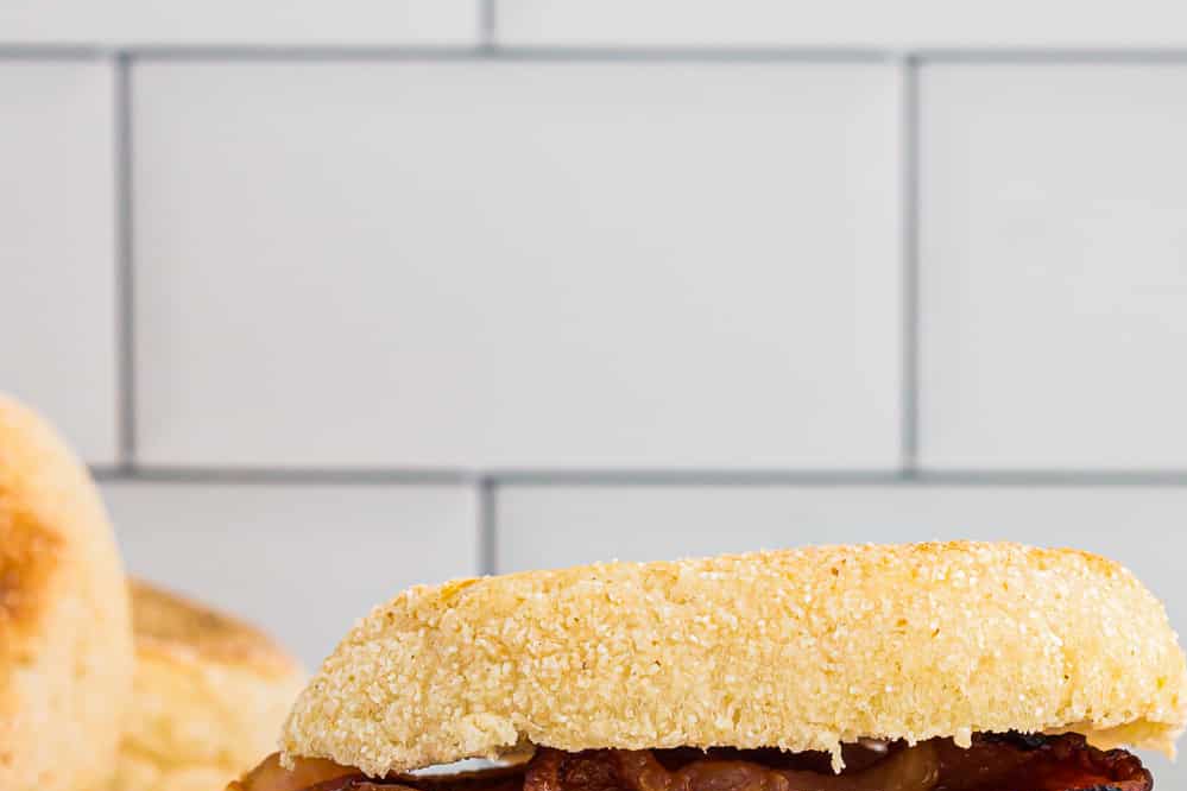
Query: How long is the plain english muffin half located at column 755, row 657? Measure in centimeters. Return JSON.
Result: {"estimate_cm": 8.7}
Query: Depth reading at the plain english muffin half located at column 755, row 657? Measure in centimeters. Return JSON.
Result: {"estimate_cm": 30.9}
